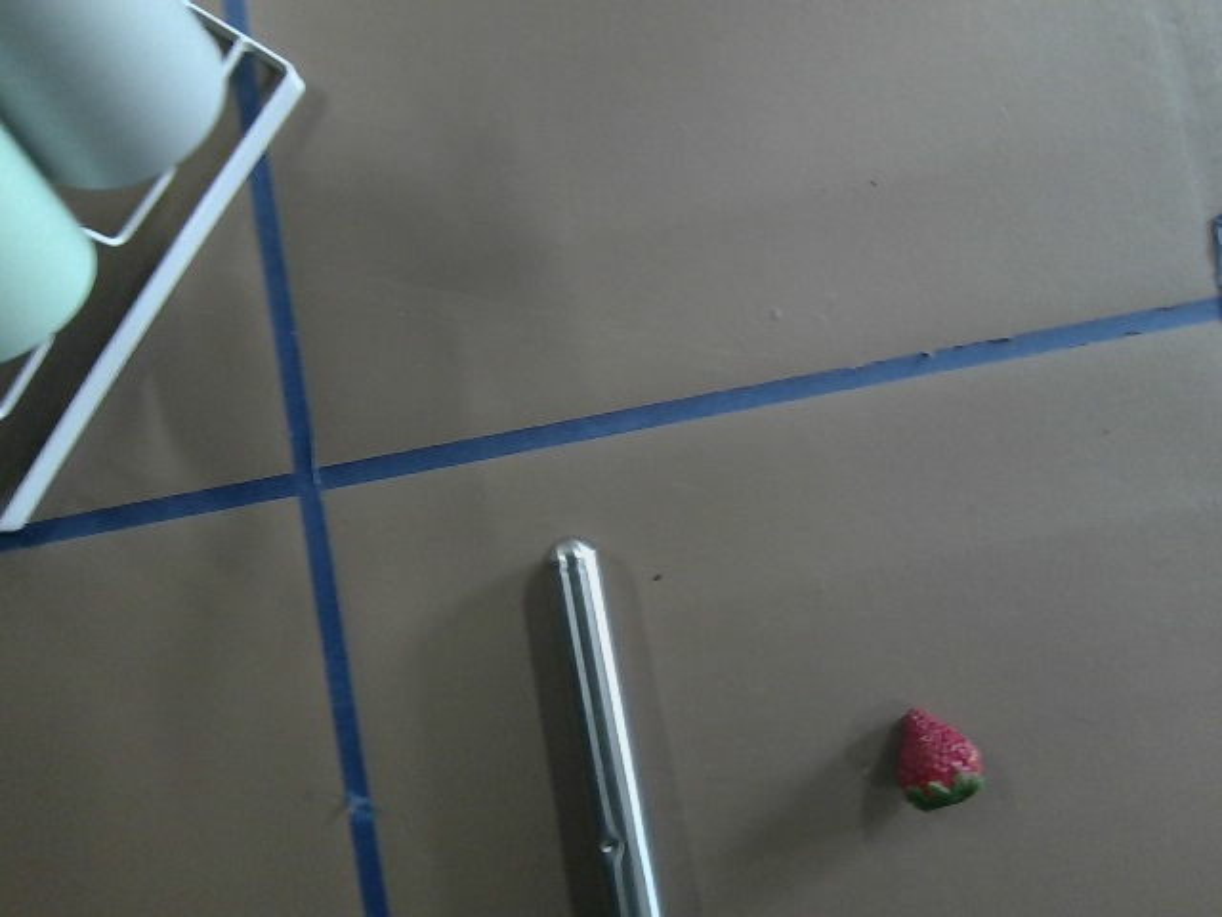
Ignoring the half of the frame that the part of the white cup rack at (41, 467) is missing from, which half remains to look at, left or right?
left

The strawberry at (940, 759) would vanish from the frame earliest under a pan in which direction, right or left?
left

If the goal is to get the white cup rack at (41, 467) farther from the photo's vertical midline, should I tap its right or left side?
right

